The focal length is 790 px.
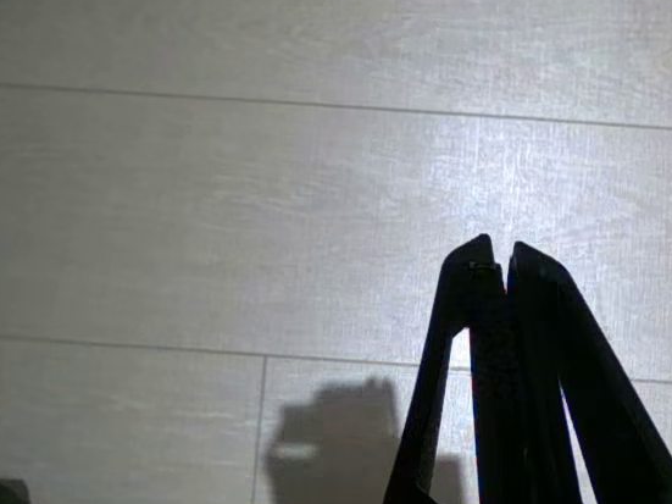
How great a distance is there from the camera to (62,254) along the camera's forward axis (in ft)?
2.103

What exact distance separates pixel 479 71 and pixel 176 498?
0.401m

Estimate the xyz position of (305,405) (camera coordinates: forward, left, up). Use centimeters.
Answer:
(59.8, 2.1, -11.6)

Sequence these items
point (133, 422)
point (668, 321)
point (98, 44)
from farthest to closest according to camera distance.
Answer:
1. point (98, 44)
2. point (133, 422)
3. point (668, 321)

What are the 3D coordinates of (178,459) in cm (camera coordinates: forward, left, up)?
(60.5, 11.6, -15.7)

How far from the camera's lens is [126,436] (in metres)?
0.613

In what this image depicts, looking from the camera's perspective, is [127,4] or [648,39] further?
[127,4]

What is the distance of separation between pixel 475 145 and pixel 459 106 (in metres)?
0.034

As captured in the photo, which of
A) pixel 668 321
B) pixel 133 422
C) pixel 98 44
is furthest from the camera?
pixel 98 44

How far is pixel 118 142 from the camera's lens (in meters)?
0.647

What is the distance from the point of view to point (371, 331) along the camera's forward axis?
1.966 ft

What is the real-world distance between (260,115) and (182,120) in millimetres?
61

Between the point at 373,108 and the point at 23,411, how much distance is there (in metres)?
0.354

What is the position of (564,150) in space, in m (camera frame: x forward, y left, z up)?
(0.597, -0.177, 0.079)

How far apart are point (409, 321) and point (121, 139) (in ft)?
0.873

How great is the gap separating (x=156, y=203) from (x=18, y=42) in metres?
0.173

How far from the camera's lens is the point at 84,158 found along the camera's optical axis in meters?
0.649

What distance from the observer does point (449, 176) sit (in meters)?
0.607

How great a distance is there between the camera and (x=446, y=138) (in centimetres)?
61.2

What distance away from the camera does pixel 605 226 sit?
0.584 m

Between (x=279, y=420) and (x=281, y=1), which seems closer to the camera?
(x=279, y=420)

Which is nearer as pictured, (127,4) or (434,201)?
(434,201)

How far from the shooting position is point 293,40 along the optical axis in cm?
64.1
